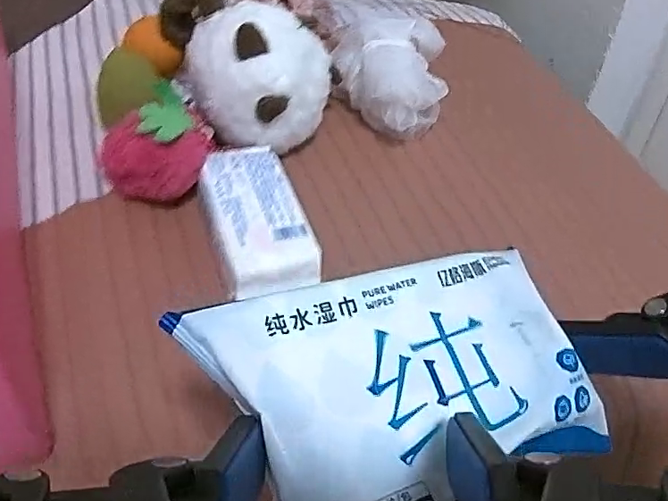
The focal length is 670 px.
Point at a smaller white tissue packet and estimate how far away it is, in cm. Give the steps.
Pixel: (260, 212)
Opposite edges: (212, 234), (301, 207)
Apparent span = √((301 - 212)² + (234 - 207)²) = 93 px
Physical span ≈ 4.4 cm
Distance from the camera = focal length · physical span / apparent span = 670 · 4.4 / 93 = 31.7 cm
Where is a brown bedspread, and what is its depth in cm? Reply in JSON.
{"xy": [569, 154], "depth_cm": 41.8}
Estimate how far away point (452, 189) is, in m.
0.372
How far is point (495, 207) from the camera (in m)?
0.366
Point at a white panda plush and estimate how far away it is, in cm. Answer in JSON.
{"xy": [260, 82], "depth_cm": 32.4}
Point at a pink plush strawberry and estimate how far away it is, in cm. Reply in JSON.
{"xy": [154, 154], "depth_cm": 30.7}
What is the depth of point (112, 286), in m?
0.295
